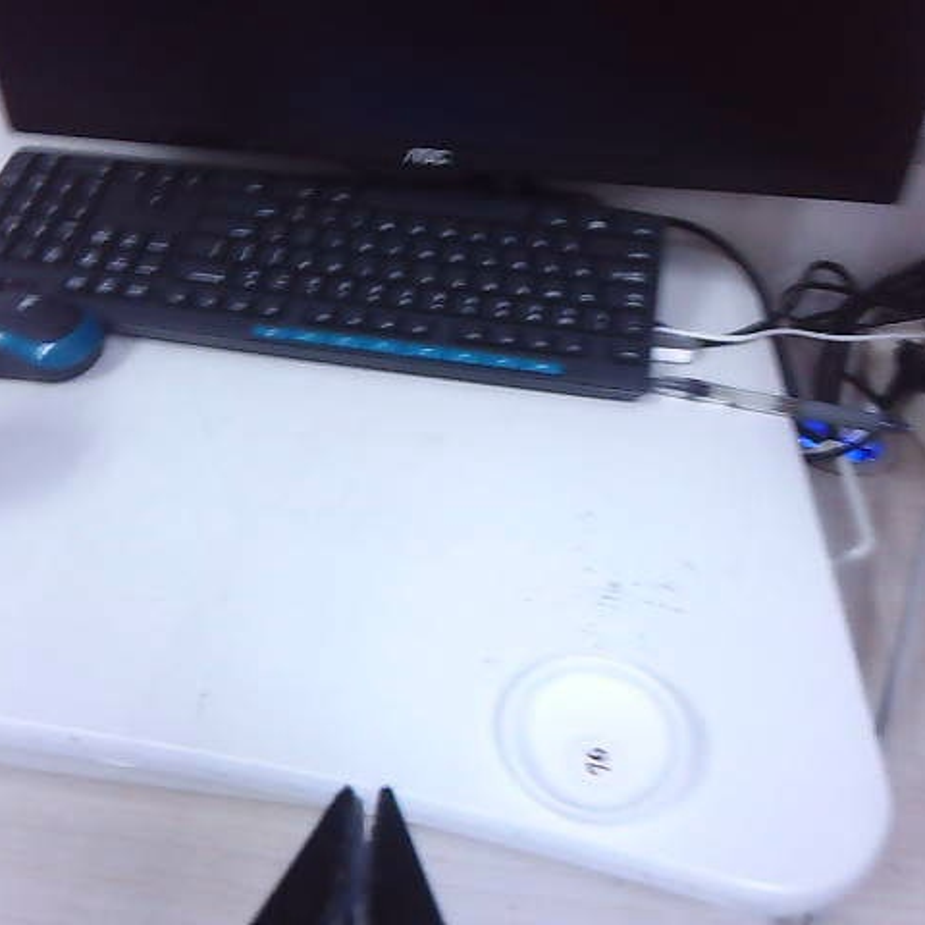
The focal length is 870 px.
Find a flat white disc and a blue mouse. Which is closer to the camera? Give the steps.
Flat white disc: pixel (598, 735), depth ≈ 32.6 cm
Blue mouse: pixel (12, 342), depth ≈ 47.2 cm
Depths: 32.6 < 47.2
Closer to the camera: flat white disc
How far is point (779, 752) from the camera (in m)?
0.325
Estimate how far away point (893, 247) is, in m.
0.622
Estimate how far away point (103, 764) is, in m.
0.328
